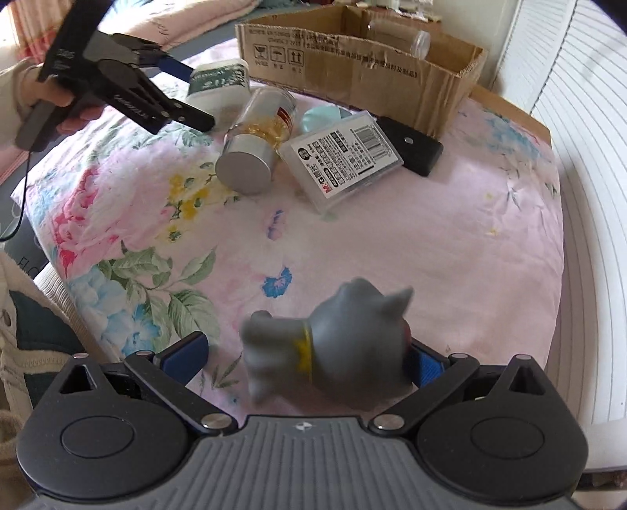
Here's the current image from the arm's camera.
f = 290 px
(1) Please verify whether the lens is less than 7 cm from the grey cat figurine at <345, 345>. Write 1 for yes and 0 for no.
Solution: 0
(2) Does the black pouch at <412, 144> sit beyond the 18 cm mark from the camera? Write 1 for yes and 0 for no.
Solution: 1
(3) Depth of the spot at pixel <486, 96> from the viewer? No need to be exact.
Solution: 32 cm
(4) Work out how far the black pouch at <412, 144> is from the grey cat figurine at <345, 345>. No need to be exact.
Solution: 20 cm
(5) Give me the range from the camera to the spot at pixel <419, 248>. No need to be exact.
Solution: 18 cm
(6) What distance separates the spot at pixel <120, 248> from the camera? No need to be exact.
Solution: 18 cm
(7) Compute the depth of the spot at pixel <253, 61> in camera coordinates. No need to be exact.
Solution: 27 cm
